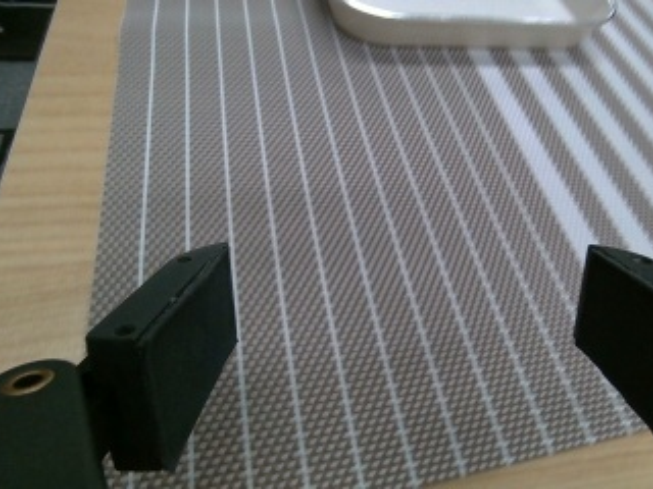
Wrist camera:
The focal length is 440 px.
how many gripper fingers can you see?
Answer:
two
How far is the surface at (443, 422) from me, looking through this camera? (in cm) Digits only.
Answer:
11.3
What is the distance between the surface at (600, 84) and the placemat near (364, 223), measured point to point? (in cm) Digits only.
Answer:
15.1
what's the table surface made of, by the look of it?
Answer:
light wood or wood-look
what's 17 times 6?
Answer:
102
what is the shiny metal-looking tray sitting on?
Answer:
a striped woven mat
